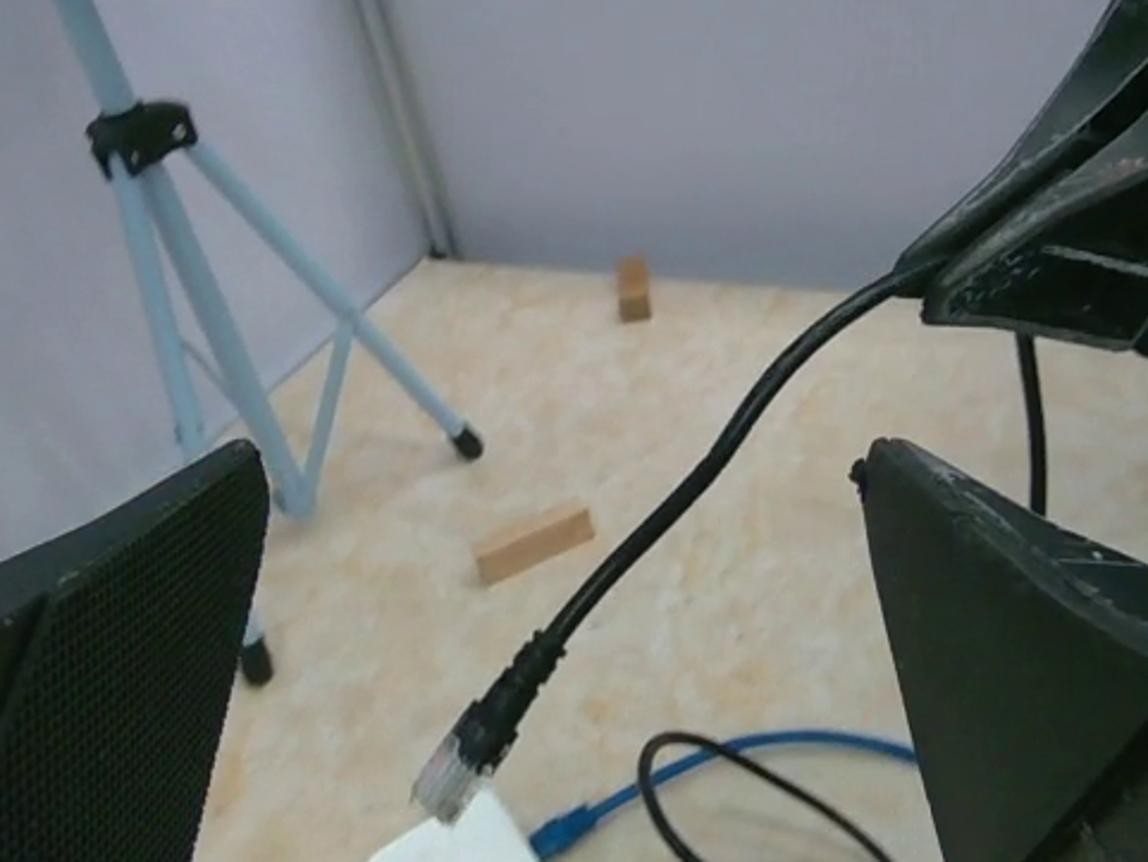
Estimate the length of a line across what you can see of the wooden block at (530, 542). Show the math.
Real size ≈ 7.5 cm
Edges: (477, 568), (587, 516)
Apparent size = √((587 - 477)² + (568 - 516)²) = 122 px
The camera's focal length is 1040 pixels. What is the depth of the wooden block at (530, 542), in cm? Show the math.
Depth = focal length × real size / apparent size = 1040 × 7.5 / 122 = 63.9 cm
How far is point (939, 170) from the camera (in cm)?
80.6
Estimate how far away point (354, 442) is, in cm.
80.3
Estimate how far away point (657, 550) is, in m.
0.633
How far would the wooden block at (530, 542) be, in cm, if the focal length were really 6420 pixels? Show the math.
Depth = focal length × real size / apparent size = 6420 × 7.5 / 122 = 394.7 cm
